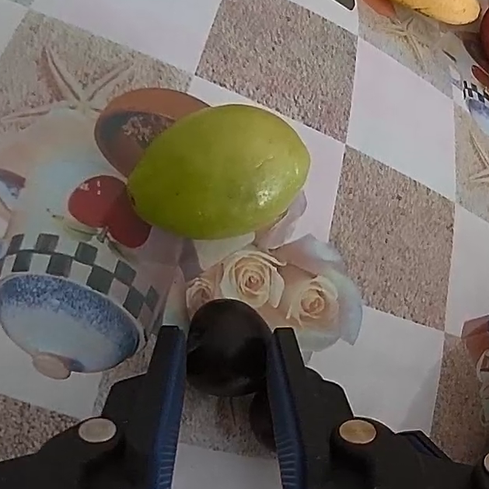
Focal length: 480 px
The breadth of the green fruit near (227, 169) is about 0.037m.
Relative to the camera, the green fruit near (227, 169) sits at a depth of 0.128m.
The length of the green fruit near (227, 169) is about 0.052m.
